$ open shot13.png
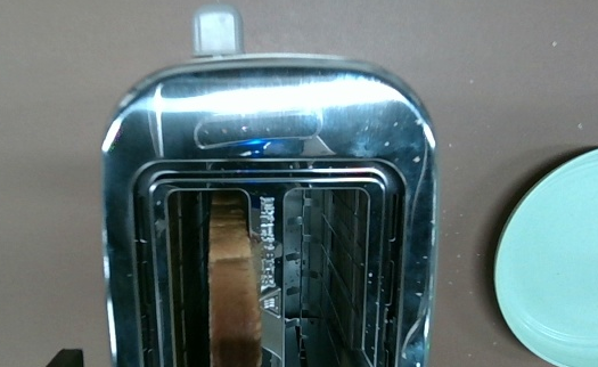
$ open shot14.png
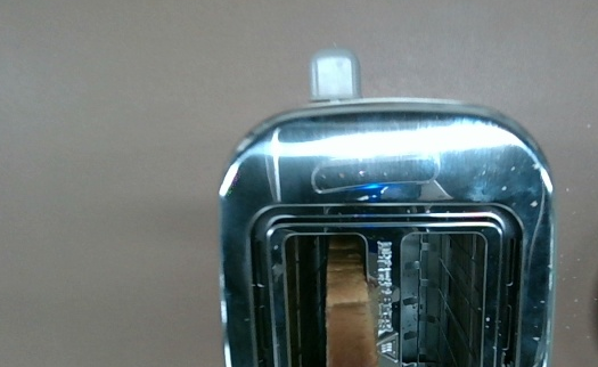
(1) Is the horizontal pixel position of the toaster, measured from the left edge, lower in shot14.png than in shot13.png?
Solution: no
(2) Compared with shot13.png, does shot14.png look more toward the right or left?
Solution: left
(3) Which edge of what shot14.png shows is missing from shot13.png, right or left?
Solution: left
